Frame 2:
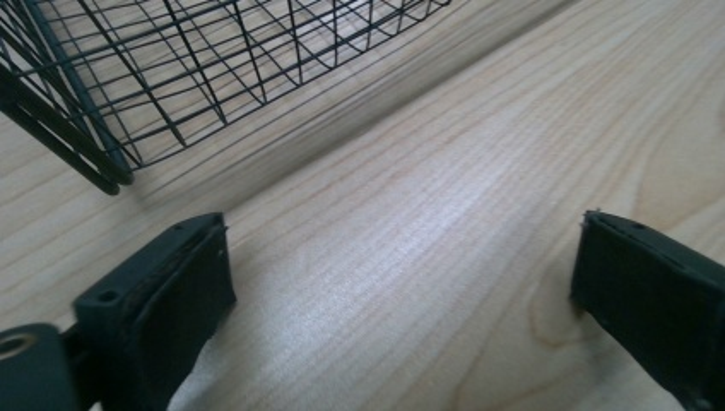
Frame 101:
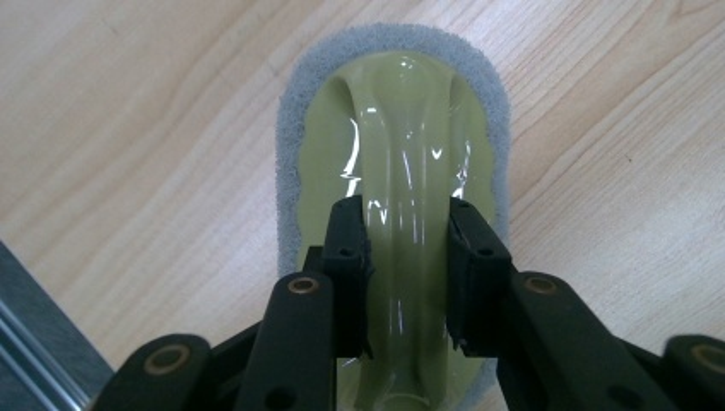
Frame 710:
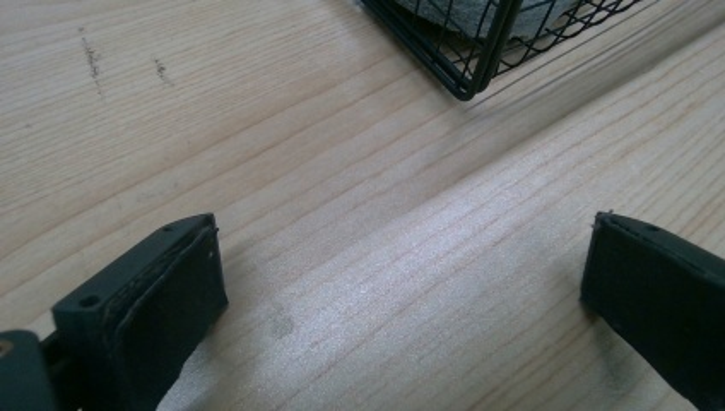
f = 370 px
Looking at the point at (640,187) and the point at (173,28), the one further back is the point at (173,28).
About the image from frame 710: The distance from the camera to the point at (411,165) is 11.7 cm.
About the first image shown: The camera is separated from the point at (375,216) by 11.0 cm.
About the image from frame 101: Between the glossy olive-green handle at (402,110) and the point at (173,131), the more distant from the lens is the point at (173,131).
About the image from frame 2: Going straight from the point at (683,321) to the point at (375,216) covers 7.1 cm.
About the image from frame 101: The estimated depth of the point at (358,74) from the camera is 9.4 cm.
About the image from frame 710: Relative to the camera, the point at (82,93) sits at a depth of 13.0 cm.
